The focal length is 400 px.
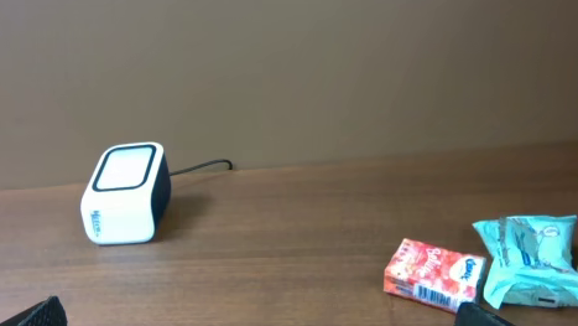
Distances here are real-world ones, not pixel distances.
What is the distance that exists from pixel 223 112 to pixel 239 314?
33.5 centimetres

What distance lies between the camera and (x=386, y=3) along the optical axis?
542 mm

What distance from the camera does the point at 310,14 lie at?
54.8 cm

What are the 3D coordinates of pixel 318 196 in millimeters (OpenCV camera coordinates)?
(39, 45, 540)

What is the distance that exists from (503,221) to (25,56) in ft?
2.16

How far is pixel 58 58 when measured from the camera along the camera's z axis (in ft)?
1.89

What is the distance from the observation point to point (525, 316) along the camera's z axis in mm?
328

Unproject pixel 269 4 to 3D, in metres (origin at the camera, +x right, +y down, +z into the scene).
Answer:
(-0.027, -0.212, 0.543)

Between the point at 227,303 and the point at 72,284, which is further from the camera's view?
the point at 72,284

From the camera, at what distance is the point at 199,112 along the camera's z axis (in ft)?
2.00

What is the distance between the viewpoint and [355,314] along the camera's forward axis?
1.132 ft

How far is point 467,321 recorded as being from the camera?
0.298 ft

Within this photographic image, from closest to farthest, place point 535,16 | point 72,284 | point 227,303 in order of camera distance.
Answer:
1. point 227,303
2. point 72,284
3. point 535,16

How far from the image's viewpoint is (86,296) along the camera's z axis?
39.4 cm

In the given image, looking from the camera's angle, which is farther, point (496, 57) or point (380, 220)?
point (496, 57)

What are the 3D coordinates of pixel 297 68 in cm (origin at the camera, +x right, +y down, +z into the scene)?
(1.1, -13.4, 58.0)

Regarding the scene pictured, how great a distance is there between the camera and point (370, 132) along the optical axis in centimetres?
61.9

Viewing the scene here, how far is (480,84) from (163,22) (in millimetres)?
453

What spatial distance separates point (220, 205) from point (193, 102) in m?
0.17

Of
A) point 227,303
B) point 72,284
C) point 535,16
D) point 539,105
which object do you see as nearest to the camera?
point 227,303

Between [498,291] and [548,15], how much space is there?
40.7 centimetres

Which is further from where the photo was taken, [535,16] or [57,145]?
[57,145]

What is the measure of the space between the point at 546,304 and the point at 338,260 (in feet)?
0.58
